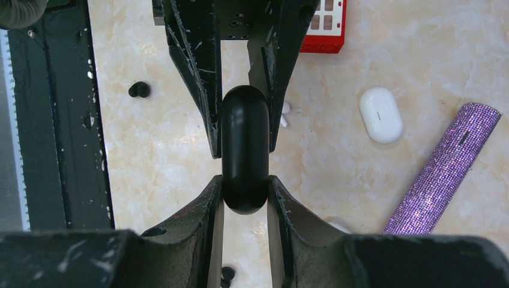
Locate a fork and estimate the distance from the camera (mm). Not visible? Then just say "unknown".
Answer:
unknown
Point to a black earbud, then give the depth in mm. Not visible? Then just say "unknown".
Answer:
(139, 90), 336 millimetres
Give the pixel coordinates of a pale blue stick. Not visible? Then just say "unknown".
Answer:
unknown
